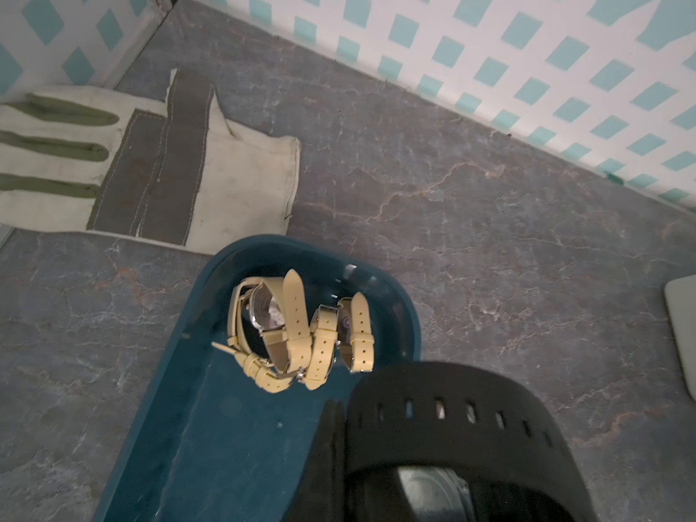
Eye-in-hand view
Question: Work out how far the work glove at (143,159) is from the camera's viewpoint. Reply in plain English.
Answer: The depth at the work glove at (143,159) is 26.8 centimetres.

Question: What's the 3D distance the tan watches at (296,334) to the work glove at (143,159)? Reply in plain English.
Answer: The direct distance between the tan watches at (296,334) and the work glove at (143,159) works out to 21.9 centimetres.

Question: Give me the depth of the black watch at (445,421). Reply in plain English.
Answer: The distance between the lens and the black watch at (445,421) is 6.6 centimetres.

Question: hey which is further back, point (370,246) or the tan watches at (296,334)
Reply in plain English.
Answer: Between the tan watches at (296,334) and point (370,246), the one that lies farther from the camera is point (370,246).

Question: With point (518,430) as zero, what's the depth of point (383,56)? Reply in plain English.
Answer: The depth of point (383,56) minus the depth of point (518,430) comes out to 31.5 centimetres.

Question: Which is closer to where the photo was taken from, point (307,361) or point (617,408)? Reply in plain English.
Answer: Comparing point (307,361) and point (617,408), the smaller distance from the camera belongs to point (307,361).

